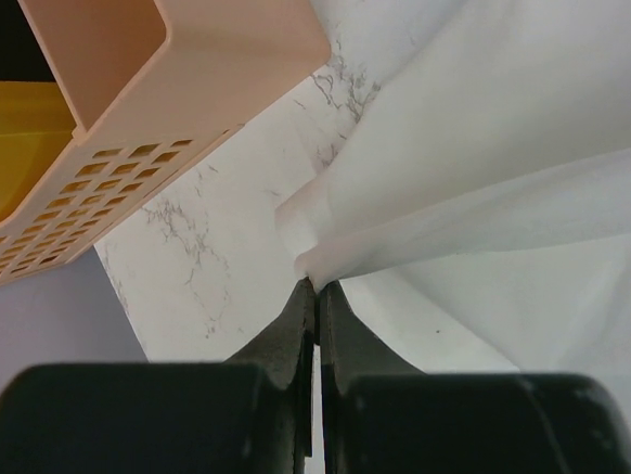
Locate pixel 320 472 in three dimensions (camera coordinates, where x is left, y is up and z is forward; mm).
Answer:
(-1, -47, 85)

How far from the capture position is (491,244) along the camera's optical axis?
169 millimetres

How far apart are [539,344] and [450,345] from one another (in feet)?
0.126

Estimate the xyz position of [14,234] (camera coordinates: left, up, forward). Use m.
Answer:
(0.169, 0.001, 0.240)

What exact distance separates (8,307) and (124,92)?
0.295 meters

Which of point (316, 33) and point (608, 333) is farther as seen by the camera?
point (316, 33)

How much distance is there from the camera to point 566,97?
145 mm

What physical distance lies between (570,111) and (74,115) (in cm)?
17.9

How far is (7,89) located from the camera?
153mm

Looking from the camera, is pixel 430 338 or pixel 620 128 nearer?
pixel 620 128

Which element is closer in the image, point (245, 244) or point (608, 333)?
point (608, 333)

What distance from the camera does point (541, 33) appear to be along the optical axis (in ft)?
0.468

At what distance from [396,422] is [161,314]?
0.325 metres

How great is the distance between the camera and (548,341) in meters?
0.169

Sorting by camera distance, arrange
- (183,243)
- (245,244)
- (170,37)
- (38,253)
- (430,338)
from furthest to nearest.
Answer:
(38,253), (183,243), (245,244), (430,338), (170,37)

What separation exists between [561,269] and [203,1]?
157 mm

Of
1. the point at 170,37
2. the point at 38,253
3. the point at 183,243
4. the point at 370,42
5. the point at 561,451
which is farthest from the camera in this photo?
the point at 38,253

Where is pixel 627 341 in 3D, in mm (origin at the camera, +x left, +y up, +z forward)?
(-117, -39, 156)

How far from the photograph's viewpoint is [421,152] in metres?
0.176

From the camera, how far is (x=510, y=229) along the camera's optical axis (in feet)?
0.531

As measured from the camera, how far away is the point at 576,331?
0.162m

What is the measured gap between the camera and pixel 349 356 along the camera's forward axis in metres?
0.081

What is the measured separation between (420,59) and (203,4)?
0.269 feet
